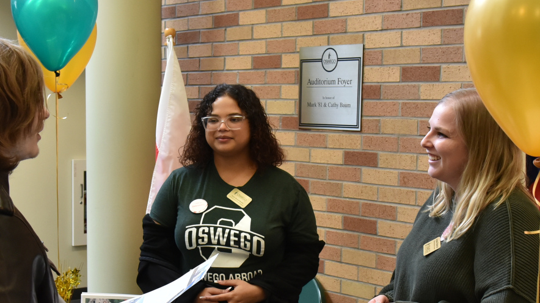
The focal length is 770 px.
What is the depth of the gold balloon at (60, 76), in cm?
334.4
